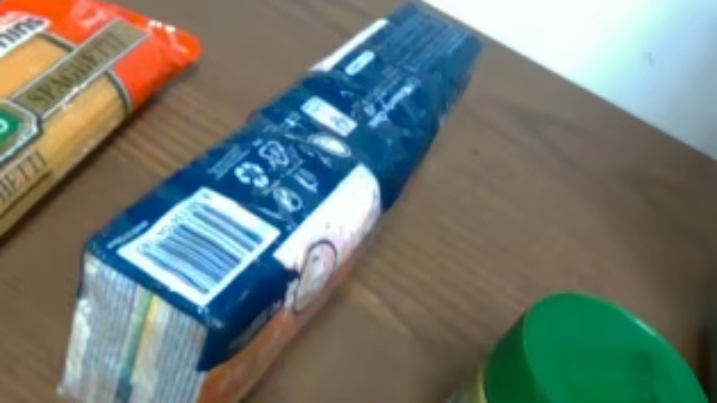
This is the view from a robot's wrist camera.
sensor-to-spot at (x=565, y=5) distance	578 mm
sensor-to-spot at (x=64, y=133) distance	301 mm
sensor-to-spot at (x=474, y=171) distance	454 mm
